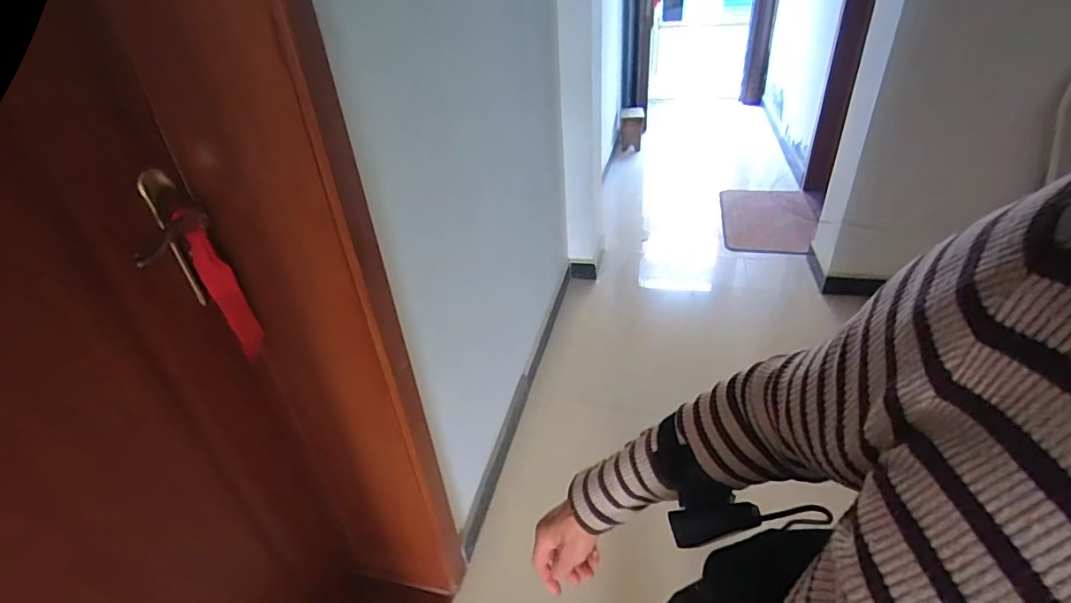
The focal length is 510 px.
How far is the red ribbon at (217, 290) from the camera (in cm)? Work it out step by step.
Endpoints: (177, 209), (260, 351)
True size ≈ 23.9 cm
Apparent size = √((260 − 177)² + (351 − 209)²) = 164 px
Distance = focal length × true size ÷ apparent size = 510 × 23.9 ÷ 164 = 74.3 cm
